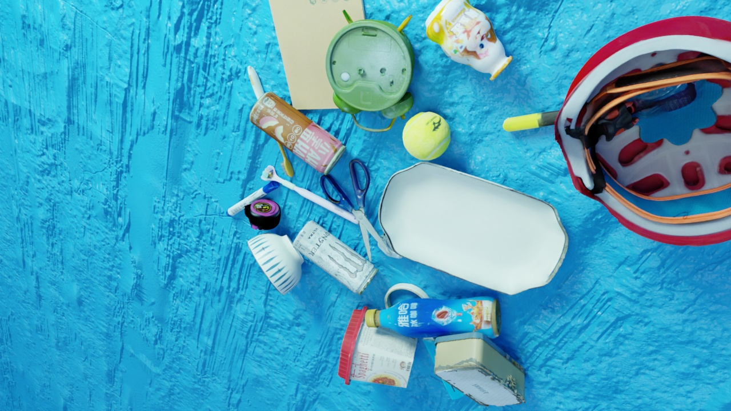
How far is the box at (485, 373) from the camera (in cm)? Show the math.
Endpoints: (435, 339), (525, 401)
Physical size ≈ 17.2 cm
Apparent size = sqrt((525 - 435)^2 + (401 - 339)^2) = 109 px
Focal length ≈ 520 px
Depth = focal length * physical size / apparent size = 520 * 17.2 / 109 = 82.1 cm
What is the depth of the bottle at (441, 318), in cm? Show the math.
Endpoints: (365, 317), (499, 317)
Physical size ≈ 21.7 cm
Apparent size = 499 - 365 = 134 px
Depth = focal length * physical size / apparent size = 520 * 21.7 / 134 = 84.2 cm
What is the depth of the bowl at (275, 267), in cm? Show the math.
Endpoints: (257, 235), (294, 287)
Physical size ≈ 11.4 cm
Apparent size = sqrt((294 - 257)^2 + (287 - 235)^2) = 64 px
Depth = focal length * physical size / apparent size = 520 * 11.4 / 64 = 92.6 cm
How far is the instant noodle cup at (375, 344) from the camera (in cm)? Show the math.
Endpoints: (367, 307), (367, 382)
Physical size ≈ 13.3 cm
Apparent size = 382 - 307 = 75 px
Depth = focal length * physical size / apparent size = 520 * 13.3 / 75 = 92.2 cm
